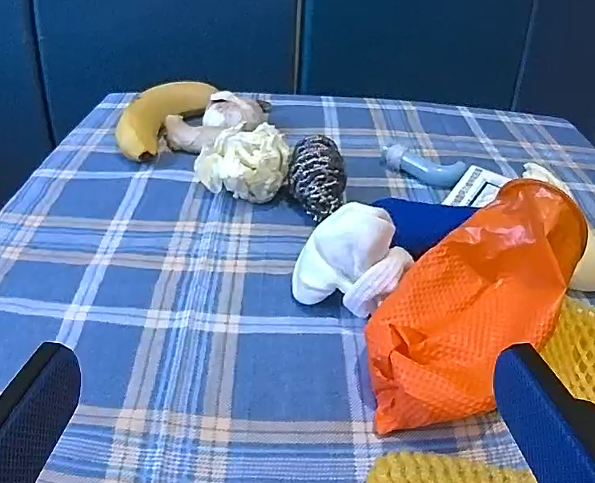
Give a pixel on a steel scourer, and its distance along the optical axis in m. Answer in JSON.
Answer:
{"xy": [317, 174], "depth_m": 0.335}

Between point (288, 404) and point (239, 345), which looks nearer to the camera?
point (288, 404)

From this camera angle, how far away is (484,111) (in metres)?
0.53

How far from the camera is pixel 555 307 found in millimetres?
199

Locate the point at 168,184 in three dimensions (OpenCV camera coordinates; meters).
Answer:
(-0.099, -0.043, 0.370)

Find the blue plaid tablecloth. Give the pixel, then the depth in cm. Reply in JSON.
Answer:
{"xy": [159, 378], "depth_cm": 23.0}

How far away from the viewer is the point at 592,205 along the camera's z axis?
0.37m

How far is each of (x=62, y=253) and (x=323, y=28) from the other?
0.55m

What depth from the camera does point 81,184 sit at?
1.201ft

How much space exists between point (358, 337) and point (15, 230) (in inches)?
9.71

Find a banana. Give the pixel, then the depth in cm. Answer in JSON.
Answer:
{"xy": [159, 114], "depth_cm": 42.5}

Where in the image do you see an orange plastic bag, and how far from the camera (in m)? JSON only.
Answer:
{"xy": [472, 306], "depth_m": 0.229}

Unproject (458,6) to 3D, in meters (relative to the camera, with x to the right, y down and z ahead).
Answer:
(0.276, -0.395, 0.738)

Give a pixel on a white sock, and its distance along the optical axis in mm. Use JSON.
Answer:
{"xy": [343, 258], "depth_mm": 249}

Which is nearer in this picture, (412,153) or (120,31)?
(412,153)

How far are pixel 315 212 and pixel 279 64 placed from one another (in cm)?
45.2

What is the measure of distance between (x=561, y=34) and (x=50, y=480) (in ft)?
3.52

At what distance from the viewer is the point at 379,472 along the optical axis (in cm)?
18.7

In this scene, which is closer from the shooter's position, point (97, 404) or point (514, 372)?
point (514, 372)

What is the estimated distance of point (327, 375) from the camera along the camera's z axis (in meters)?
0.24

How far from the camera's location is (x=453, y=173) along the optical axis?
0.38 metres

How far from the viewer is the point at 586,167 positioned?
0.43 metres
